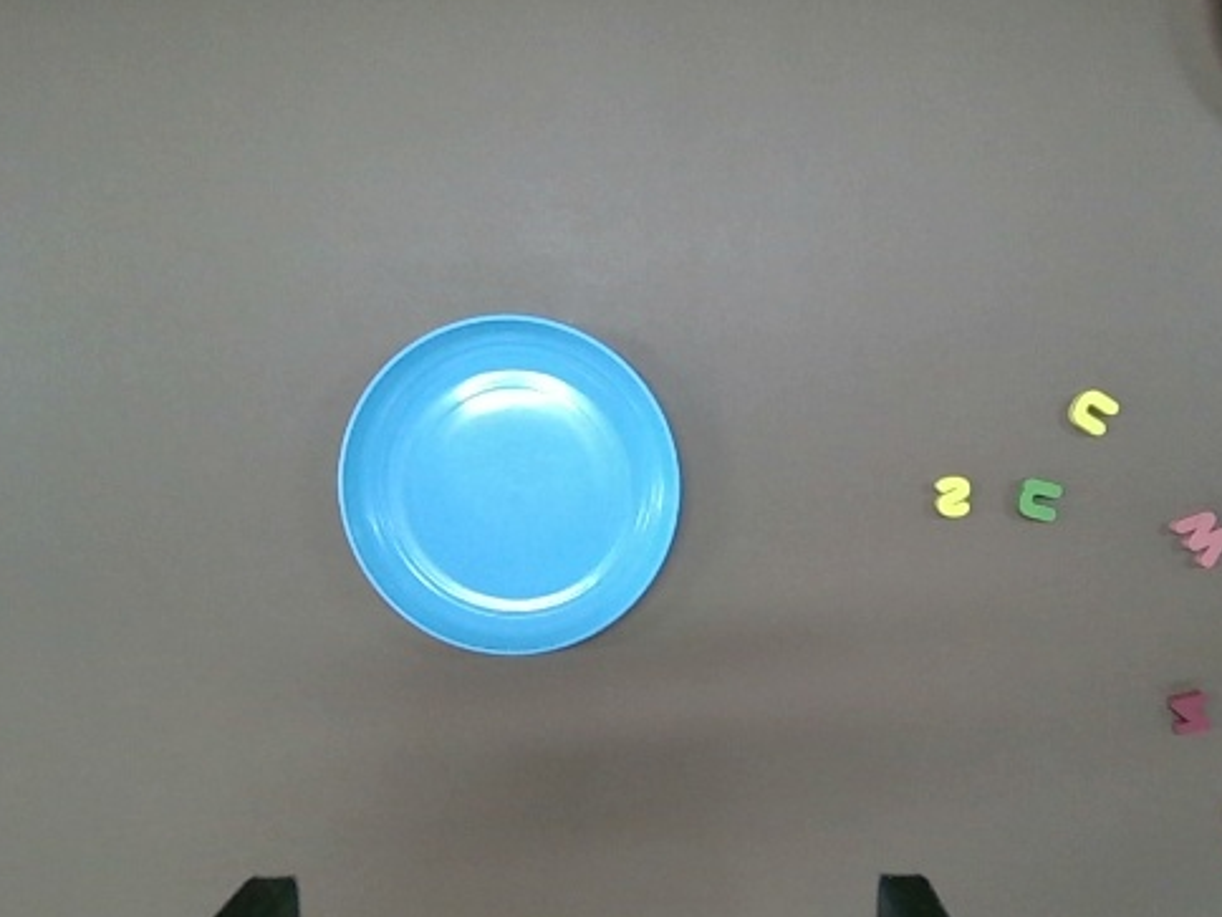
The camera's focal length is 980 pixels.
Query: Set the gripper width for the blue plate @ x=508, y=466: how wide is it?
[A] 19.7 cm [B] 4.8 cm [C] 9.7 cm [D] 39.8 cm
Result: A
